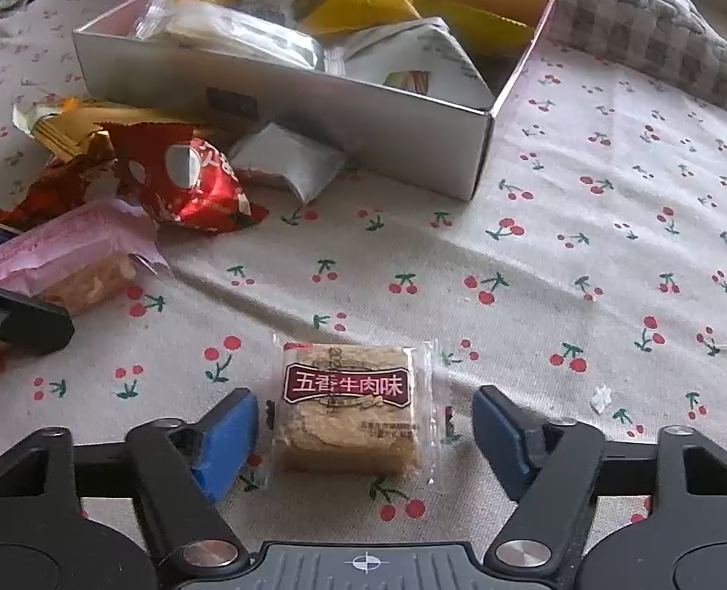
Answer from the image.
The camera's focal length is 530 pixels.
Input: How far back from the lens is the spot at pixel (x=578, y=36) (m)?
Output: 0.35 m
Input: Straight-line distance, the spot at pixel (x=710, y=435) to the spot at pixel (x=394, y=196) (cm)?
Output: 17 cm
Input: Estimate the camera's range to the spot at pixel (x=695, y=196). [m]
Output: 0.25 m
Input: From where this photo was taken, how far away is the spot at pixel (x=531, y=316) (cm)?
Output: 20 cm
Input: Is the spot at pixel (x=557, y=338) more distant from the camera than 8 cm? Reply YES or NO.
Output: YES
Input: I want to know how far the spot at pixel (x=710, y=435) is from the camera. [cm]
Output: 16 cm
